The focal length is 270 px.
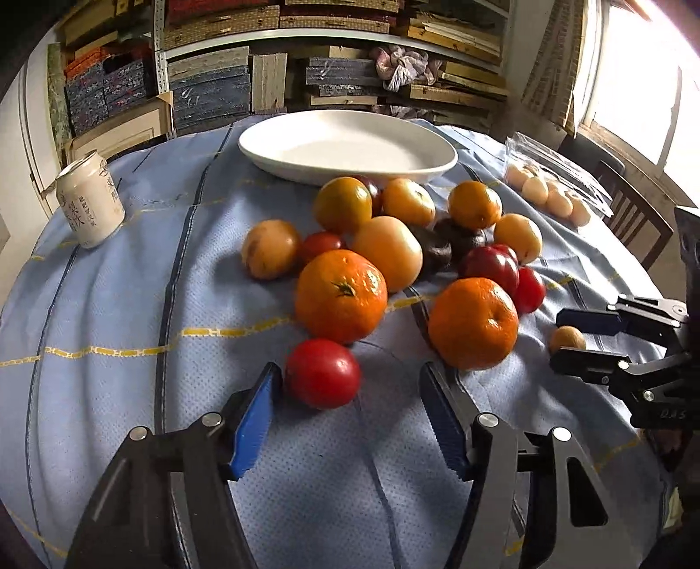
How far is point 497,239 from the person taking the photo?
0.20m

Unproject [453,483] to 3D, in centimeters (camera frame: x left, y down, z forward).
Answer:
(-4.7, 8.6, 9.7)

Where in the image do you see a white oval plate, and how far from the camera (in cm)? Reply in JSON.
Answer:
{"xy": [306, 175], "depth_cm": 20.7}

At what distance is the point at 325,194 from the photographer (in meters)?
0.15

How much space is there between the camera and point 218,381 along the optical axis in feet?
0.39

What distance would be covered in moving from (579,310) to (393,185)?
171 mm

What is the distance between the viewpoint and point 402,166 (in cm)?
28.6

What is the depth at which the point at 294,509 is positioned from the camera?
0.285 ft

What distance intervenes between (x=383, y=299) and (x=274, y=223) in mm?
83

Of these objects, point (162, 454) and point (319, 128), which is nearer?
point (162, 454)

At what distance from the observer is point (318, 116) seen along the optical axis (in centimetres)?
34.1

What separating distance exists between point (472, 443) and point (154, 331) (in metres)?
0.17

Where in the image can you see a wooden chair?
(635, 227)

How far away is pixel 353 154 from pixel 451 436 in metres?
0.31

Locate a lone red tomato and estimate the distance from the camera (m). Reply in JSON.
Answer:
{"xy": [323, 371], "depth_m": 0.104}

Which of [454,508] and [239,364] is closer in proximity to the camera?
[454,508]

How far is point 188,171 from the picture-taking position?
0.27 m

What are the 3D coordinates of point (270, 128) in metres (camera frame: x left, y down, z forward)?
(0.108, -0.226, 0.295)

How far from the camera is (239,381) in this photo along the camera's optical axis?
0.12 meters

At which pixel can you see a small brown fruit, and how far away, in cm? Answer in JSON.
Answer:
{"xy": [567, 339], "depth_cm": 12.9}

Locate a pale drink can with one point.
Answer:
(90, 196)
